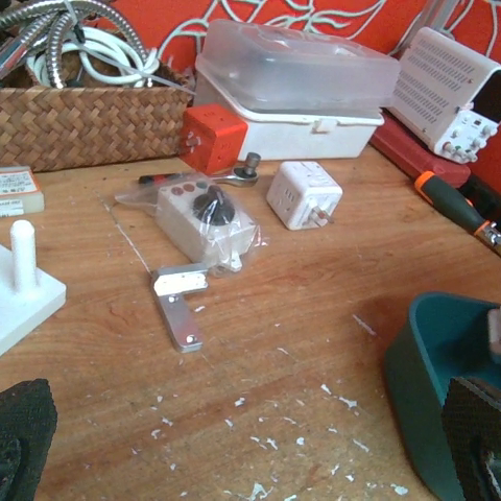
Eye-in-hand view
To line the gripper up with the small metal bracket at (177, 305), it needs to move 6 cm left.
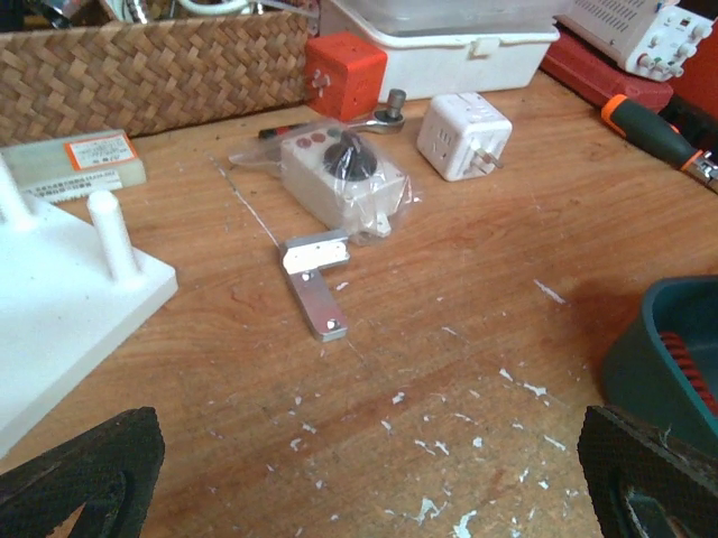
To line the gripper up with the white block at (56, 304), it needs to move 17 cm left.
